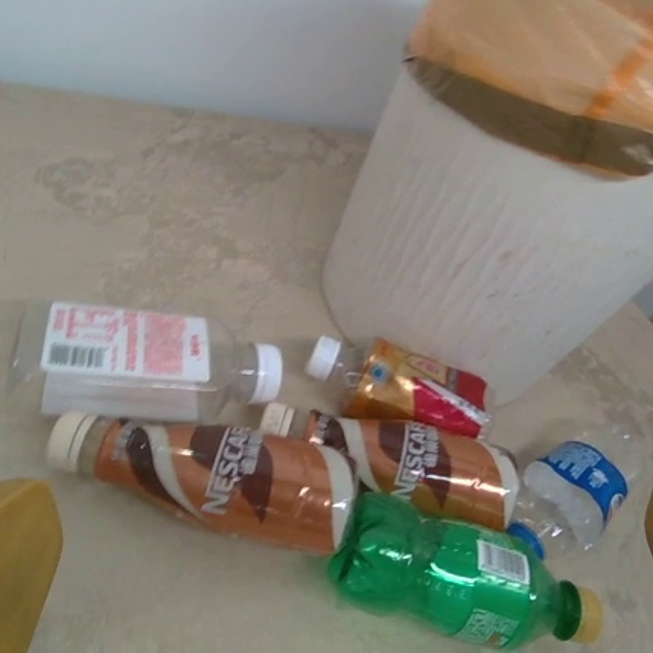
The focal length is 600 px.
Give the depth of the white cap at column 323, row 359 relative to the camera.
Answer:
Around 41.4 cm
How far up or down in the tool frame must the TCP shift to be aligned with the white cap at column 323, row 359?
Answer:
15.7 cm down
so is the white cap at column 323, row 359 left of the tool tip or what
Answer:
Yes
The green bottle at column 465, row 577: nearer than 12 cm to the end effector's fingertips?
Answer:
No
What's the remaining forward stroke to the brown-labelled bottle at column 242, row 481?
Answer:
Around 15.8 cm
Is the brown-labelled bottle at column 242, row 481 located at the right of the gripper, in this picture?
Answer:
No
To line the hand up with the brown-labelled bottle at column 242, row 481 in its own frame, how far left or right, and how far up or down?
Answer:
5.3 cm left, 15.2 cm down
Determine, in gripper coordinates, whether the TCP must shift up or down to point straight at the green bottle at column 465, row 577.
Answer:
Down
